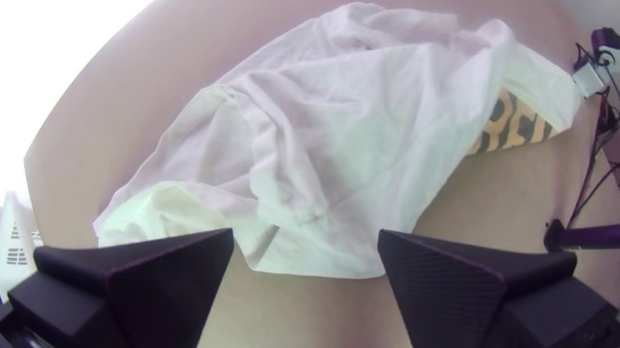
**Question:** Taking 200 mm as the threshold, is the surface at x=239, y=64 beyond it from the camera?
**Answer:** Yes

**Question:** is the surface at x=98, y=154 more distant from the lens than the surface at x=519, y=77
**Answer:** Yes

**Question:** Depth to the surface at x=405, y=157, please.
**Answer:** Close to 220 mm.

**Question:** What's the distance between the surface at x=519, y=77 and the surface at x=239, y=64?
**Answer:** Roughly 363 mm.

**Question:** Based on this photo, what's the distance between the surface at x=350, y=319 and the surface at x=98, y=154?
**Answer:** Around 393 mm, point to point.

